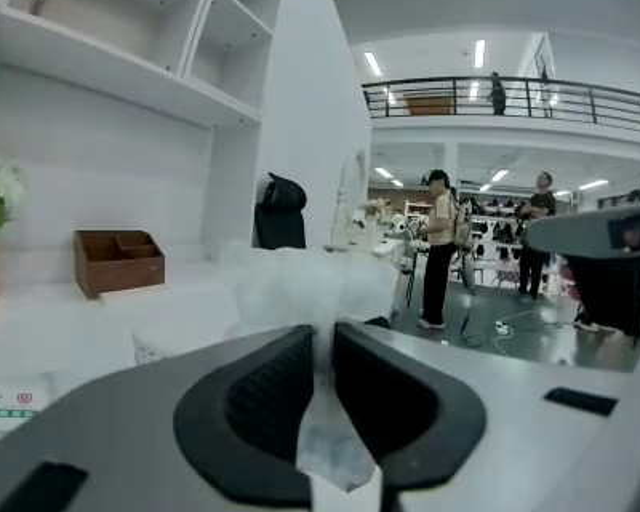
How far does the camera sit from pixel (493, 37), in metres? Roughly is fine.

2.7

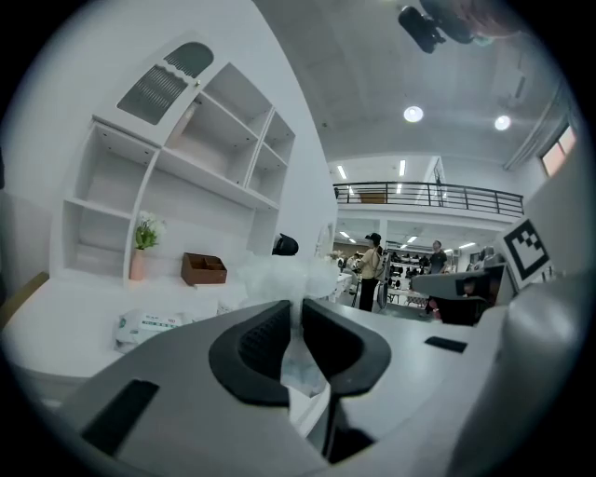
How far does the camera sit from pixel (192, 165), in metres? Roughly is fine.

0.4

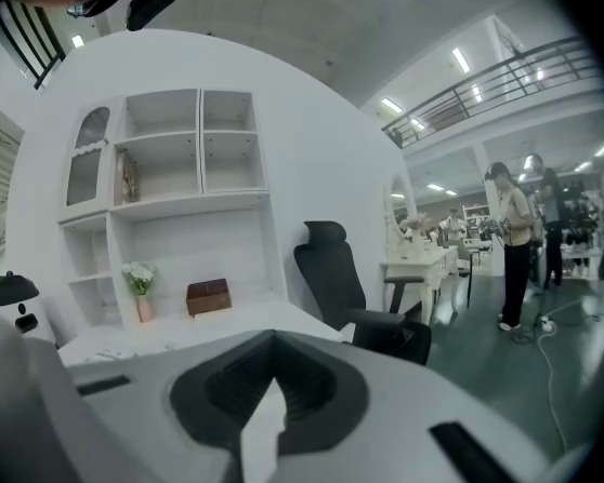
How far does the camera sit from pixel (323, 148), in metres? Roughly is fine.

1.2

